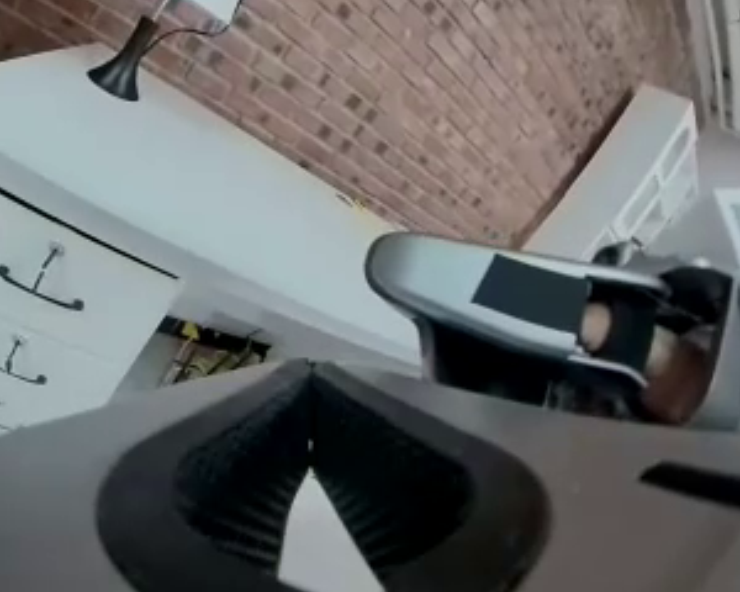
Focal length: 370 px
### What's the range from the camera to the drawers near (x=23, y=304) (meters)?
approx. 0.378 meters

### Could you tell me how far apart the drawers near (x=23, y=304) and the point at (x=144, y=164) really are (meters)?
approx. 0.254 meters

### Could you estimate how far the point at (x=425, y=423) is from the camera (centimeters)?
approx. 8.4 centimeters

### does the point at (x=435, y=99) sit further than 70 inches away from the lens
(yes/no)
no

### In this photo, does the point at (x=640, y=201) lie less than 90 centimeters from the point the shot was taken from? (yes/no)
no

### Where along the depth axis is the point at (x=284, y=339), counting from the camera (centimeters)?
approx. 122.3 centimeters

